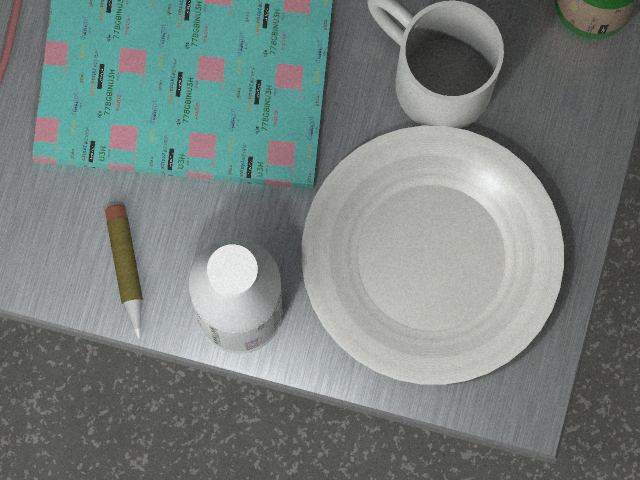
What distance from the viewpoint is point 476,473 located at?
2324 millimetres

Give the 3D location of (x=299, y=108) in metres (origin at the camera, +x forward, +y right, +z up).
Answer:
(1.610, -0.014, 0.087)

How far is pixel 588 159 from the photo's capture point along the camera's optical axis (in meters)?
1.625

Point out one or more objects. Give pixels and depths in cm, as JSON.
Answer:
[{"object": "plate", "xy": [432, 255], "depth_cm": 160.9}, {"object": "marker", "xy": [125, 263], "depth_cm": 159.6}]

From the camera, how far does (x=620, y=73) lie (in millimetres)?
1635

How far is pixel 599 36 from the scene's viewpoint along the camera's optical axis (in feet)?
5.356

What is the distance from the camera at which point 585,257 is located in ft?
5.294

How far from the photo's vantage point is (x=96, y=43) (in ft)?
5.304

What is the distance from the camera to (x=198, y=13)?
162.1cm

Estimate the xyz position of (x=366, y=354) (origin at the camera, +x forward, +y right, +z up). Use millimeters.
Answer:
(1585, 30, -75)

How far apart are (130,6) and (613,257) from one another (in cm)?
86.5

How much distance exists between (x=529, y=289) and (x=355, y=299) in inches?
4.52

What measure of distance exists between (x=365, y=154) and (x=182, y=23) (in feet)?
0.495

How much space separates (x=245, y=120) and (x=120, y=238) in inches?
4.49

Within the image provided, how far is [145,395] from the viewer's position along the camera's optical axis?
2.335 m
